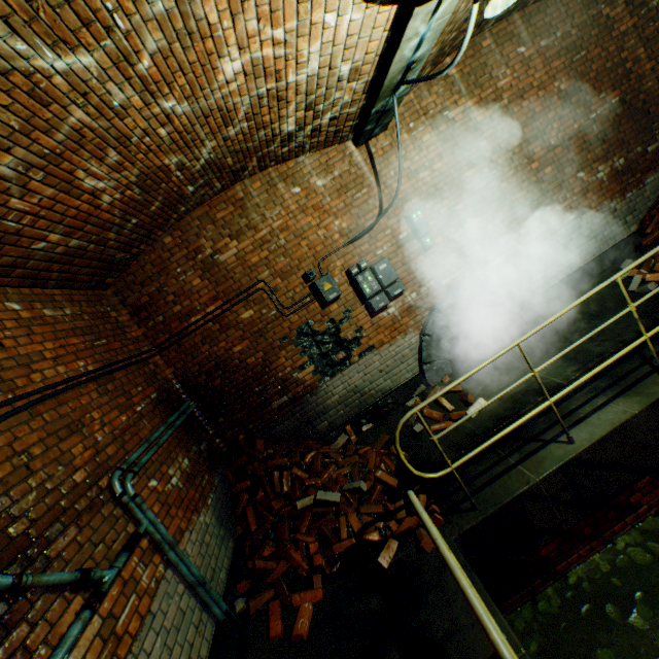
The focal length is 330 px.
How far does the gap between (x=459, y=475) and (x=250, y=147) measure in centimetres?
480

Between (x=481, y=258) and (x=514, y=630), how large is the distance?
4.81 metres

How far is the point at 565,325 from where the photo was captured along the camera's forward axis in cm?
514

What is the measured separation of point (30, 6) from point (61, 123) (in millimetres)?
785

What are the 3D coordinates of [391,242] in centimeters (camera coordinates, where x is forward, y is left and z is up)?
(530, -100, 140)

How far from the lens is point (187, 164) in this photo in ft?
12.1

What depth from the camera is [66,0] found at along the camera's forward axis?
66.2 inches

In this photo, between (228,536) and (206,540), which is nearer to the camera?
(206,540)

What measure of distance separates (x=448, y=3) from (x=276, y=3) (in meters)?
1.58

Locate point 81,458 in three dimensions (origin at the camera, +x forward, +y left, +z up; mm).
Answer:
(2848, 2140, -1117)

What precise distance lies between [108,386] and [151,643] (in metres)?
2.41

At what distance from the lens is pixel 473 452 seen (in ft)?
11.2

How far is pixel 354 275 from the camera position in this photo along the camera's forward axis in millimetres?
5293

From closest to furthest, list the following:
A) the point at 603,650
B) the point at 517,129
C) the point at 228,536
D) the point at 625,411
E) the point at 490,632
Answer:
the point at 490,632, the point at 603,650, the point at 625,411, the point at 228,536, the point at 517,129

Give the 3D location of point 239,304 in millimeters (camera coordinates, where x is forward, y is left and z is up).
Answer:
(5141, 1406, 394)

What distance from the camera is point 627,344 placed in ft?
14.1

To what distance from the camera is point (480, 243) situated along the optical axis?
546 centimetres

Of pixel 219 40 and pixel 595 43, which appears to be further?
pixel 595 43

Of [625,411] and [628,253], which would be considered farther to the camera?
[628,253]

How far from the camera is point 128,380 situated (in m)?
4.11

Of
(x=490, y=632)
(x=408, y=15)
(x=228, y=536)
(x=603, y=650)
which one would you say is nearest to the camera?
(x=490, y=632)

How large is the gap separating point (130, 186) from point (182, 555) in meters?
3.70

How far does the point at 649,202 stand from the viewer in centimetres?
572
